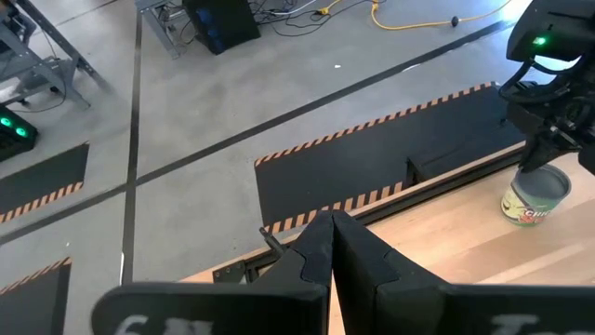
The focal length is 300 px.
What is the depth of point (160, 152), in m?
2.118
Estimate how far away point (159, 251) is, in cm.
163.8
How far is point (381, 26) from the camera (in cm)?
233.6
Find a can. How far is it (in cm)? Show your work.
Location: (540, 186)
Opposite edges: (508, 219), (556, 167)
Size in the image = sqrt((556 - 508)^2 + (219 - 167)^2) = 71 px
Physical size: about 9.9 cm
Depth = focal length * physical size / size in the image = 300 * 9.9 / 71 = 41.8 cm
